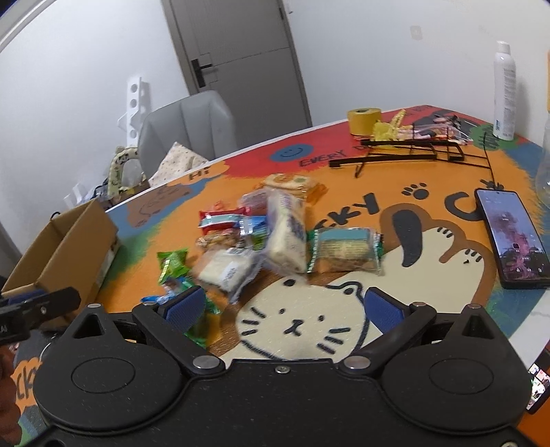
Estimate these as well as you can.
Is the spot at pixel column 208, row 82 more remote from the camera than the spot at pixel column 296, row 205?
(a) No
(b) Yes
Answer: b
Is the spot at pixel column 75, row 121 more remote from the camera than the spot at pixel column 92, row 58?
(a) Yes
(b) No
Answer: a
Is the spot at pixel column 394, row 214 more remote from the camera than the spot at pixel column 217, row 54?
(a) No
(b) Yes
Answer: a
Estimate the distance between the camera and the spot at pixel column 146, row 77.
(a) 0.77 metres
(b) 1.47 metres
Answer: b
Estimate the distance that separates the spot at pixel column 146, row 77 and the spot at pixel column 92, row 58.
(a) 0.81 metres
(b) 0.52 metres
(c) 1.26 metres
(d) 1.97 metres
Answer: b
